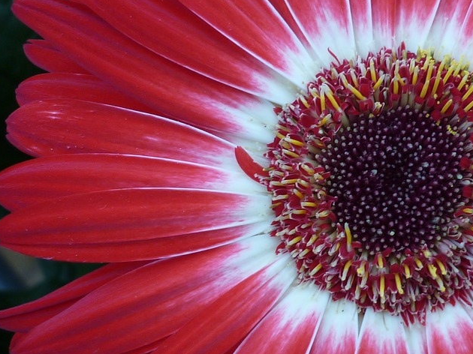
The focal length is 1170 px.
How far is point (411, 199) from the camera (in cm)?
15.3
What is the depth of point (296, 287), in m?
0.145
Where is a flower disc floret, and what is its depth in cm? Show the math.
Location: (395, 181)
Endpoints: (384, 310), (407, 50)
Size in pixels = sqrt((407 - 384)**2 + (310 - 50)**2) = 261 px
Physical size ~ 3.4 cm
Depth = focal length * physical size / size in pixels = 1170 * 3.4 / 261 = 15.2 cm
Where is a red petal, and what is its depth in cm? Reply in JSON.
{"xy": [125, 220], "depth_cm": 13.0}
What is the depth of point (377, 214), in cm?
15.2
